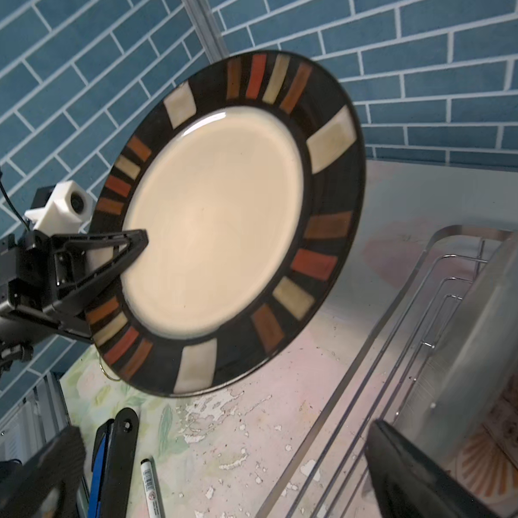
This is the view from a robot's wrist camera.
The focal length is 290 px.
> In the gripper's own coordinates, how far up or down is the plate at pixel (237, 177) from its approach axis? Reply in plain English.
From the hand camera's perspective, the plate at pixel (237, 177) is offset from the gripper centerline by 5.1 centimeters up.
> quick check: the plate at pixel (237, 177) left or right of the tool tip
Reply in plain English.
From the hand's current position, the plate at pixel (237, 177) is to the right.
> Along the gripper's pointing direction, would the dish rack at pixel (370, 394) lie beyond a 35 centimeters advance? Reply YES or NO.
NO
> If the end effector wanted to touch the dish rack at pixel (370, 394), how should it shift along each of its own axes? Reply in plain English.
The fingertips will meet the dish rack at pixel (370, 394) after a gripper-frame move of 17.3 centimeters right, 17.8 centimeters down and 17.4 centimeters forward.
